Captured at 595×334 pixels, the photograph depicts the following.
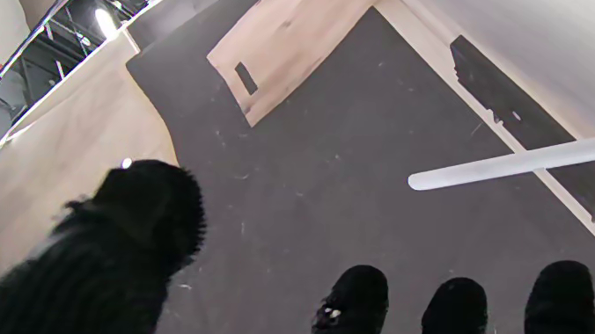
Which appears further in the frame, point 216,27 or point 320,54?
point 216,27

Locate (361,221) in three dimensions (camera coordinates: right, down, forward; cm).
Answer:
(9.0, 7.5, 65.6)

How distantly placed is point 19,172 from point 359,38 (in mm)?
943

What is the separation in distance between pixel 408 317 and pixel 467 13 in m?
0.360

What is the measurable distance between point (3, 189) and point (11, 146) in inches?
5.27

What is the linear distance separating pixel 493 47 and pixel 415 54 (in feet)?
0.609

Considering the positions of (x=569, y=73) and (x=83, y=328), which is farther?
(x=569, y=73)

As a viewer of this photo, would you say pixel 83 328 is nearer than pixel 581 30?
Yes

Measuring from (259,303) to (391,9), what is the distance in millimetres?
505

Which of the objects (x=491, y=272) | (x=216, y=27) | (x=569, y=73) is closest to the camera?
(x=569, y=73)

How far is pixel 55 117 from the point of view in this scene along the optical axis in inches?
51.85

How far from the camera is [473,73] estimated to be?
62.5cm

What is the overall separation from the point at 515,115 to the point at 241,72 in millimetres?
549

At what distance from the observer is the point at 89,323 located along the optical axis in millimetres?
63

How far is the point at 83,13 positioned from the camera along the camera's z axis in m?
4.639

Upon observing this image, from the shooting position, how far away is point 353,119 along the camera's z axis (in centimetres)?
73.9

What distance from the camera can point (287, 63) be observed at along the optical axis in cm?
88.8

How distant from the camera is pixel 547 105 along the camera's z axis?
51.6 centimetres

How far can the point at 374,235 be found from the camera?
63.3 centimetres

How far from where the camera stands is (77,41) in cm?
454.9

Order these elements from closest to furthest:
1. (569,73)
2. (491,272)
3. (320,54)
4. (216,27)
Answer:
(569,73) → (491,272) → (320,54) → (216,27)

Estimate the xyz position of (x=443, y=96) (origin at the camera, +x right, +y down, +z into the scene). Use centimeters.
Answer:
(20.6, -10.0, 65.9)

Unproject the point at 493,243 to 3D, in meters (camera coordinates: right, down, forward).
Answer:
(0.230, 0.088, 0.529)
